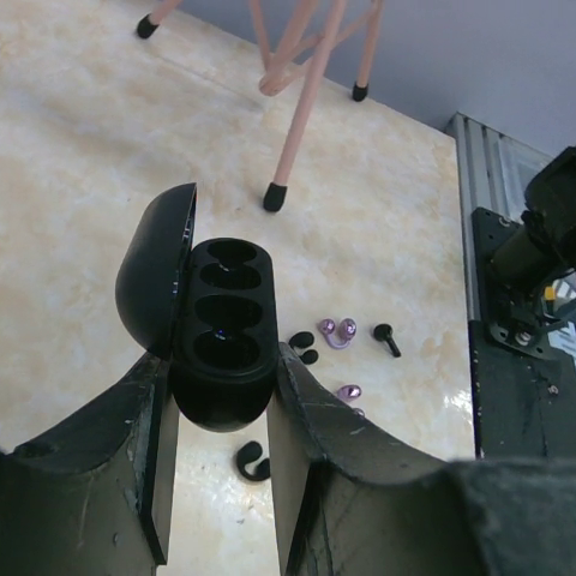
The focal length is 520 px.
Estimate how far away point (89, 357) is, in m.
0.36
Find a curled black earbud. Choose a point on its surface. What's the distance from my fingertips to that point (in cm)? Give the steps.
Where the fingertips would meet: pixel (220, 355), depth ~ 14.9 cm
Curled black earbud: pixel (249, 453), depth ~ 34.7 cm
Ahead = object depth - fingertip depth = 34.7 - 14.9 = 19.8 cm
Right of the fingertips ~ 1.9 cm
Down from the fingertips ~ 9.1 cm
Distance = sqrt(ahead**2 + right**2 + down**2) = sqrt(19.8**2 + 1.9**2 + 9.1**2) = 21.9 cm
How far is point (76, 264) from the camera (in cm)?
40.0
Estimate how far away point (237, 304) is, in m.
0.12
